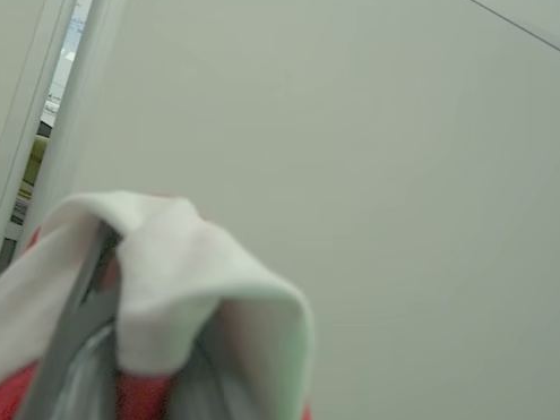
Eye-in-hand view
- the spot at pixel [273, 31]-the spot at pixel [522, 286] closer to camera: the spot at pixel [273, 31]
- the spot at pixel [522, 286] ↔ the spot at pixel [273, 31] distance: 56.7 centimeters
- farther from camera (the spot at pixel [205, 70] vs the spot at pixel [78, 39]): the spot at pixel [205, 70]
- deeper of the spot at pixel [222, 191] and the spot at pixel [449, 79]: the spot at pixel [449, 79]
